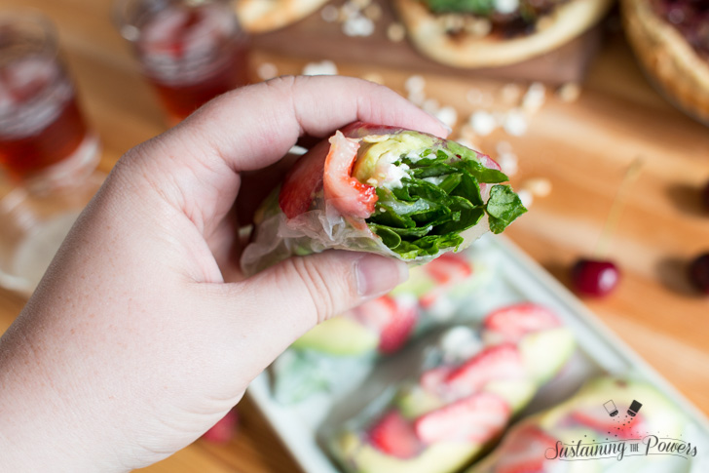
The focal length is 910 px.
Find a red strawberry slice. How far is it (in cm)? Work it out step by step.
Location: (465, 420)
Opposite edges: (416, 431), (509, 410)
Apparent span = √((509 - 416)² + (431 - 410)²) = 95 px
Actual span ≈ 4.0 cm
Distance = focal length × actual span / apparent span = 910 × 4.0 / 95 = 38.3 cm
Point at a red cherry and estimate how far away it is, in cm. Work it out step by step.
Location: (595, 277)
Opposite edges: (572, 275), (619, 279)
Apparent span = √((619 - 572)² + (279 - 275)²) = 47 px
Actual span ≈ 2.3 cm
Distance = focal length × actual span / apparent span = 910 × 2.3 / 47 = 44.5 cm
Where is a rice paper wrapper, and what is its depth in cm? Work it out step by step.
Location: (339, 223)
Opposite edges: (253, 233), (503, 175)
Apparent span = √((503 - 253)² + (233 - 175)²) = 257 px
Actual span ≈ 8.8 cm
Distance = focal length × actual span / apparent span = 910 × 8.8 / 257 = 31.2 cm
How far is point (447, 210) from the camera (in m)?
0.28
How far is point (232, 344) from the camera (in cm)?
29.7
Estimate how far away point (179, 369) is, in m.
0.29
